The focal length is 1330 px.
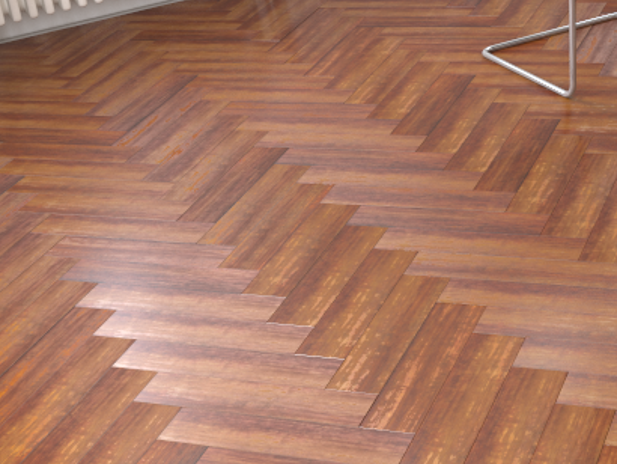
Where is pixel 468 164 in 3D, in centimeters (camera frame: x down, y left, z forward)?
(-21, -50, 416)

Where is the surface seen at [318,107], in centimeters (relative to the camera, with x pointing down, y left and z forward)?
(-44, -4, 480)

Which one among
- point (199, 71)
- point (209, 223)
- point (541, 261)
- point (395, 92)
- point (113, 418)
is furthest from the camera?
point (199, 71)

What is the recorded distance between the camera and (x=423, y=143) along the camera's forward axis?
437 centimetres

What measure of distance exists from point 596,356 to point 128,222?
64.2 inches

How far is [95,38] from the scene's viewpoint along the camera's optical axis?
5930mm

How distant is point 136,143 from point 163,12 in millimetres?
1603

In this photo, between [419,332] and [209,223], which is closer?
[419,332]

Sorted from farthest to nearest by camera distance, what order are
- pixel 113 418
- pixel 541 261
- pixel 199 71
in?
pixel 199 71 > pixel 541 261 > pixel 113 418

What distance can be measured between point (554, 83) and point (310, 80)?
93 cm

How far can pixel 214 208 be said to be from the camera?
4.11 m

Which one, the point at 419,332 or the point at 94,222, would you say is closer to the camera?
the point at 419,332

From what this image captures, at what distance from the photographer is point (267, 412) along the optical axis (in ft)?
9.96

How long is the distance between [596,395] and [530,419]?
0.17 meters

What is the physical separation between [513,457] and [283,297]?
97 cm

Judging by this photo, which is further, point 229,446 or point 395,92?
point 395,92

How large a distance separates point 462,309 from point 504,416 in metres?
0.50

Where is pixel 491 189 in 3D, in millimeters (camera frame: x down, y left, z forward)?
(-126, -544, 3981)

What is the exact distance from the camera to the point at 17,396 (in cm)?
325

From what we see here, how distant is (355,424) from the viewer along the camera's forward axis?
9.66 feet

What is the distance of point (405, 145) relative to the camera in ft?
14.3

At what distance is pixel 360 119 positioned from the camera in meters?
4.63

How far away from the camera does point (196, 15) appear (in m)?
6.04
